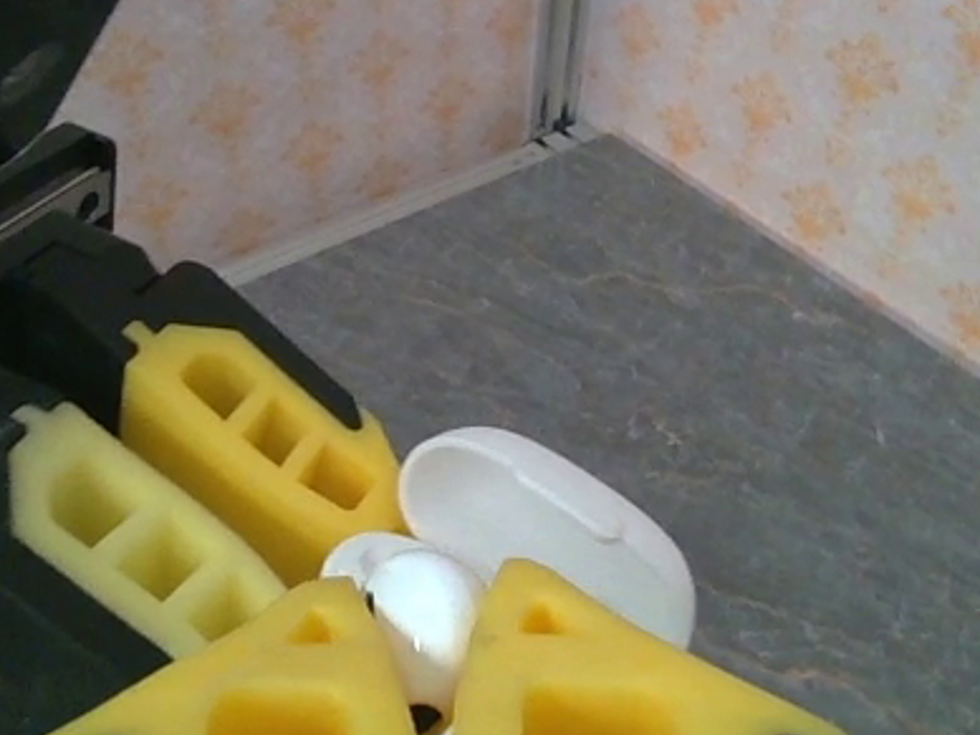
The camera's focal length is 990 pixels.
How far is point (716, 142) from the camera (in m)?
0.835
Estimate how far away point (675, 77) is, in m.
0.846
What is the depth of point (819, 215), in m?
0.769
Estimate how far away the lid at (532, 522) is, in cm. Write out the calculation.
True size ≈ 4.4 cm
Edge pixels: (407, 460), (694, 603)
Size in the image = sqrt((694 - 407)^2 + (603 - 460)^2) = 321 px
Depth = focal length * true size / size in the image = 990 * 4.4 / 321 = 13.6 cm
